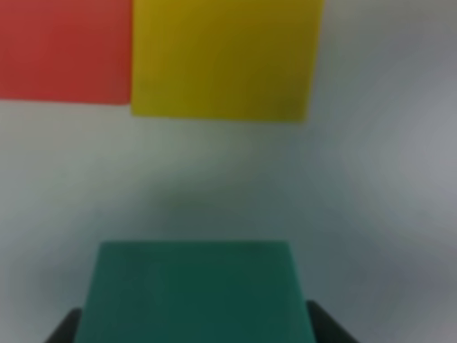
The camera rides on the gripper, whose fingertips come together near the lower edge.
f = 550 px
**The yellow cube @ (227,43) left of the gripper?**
no

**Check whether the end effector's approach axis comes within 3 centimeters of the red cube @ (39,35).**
no

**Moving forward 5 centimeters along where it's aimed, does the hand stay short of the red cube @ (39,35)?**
no

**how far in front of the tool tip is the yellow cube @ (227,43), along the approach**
3 centimeters

